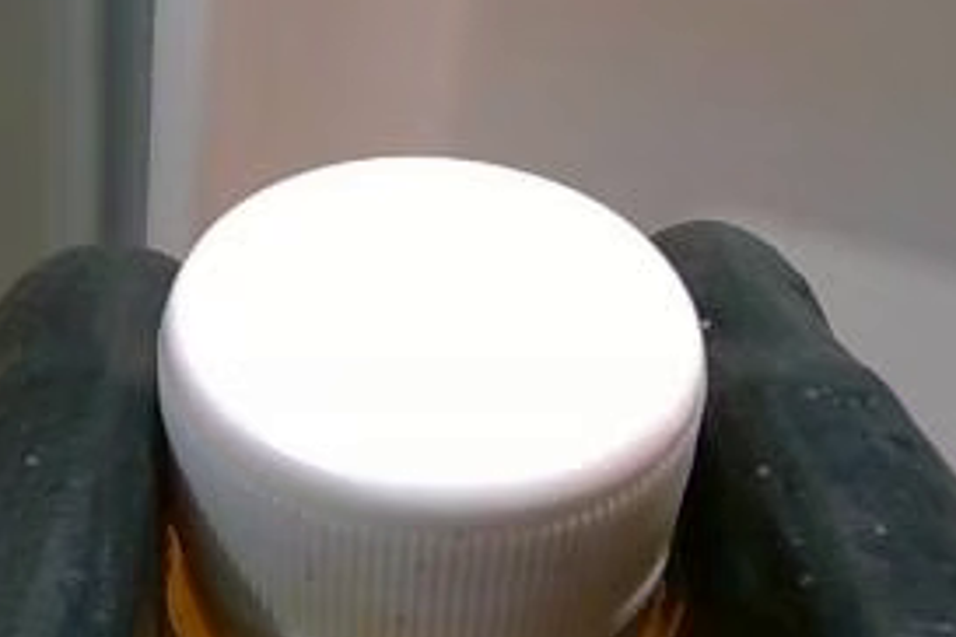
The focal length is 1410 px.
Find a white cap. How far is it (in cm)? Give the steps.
Position in the image: (432, 376)
Opposite edges: (173, 449), (691, 449)
Size in pixels = 691 - 173 = 518 px
Actual size ≈ 2.5 cm
Distance = focal length · actual size / size in pixels = 1410 · 2.5 / 518 = 6.8 cm
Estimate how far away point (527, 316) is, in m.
0.072
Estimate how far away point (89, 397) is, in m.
0.072
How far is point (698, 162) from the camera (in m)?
0.267
